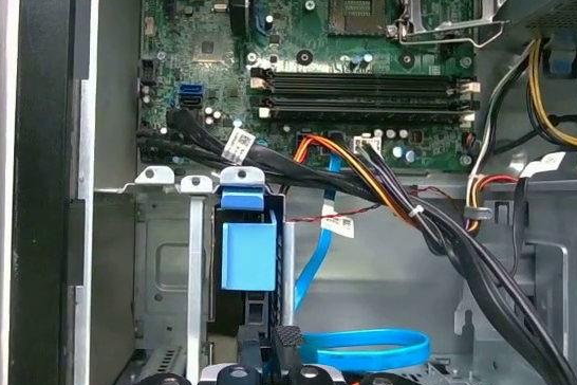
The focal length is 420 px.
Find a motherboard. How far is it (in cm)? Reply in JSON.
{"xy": [271, 36], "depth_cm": 30.6}
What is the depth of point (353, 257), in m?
0.32
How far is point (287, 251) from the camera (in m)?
0.17
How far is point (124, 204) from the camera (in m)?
0.29
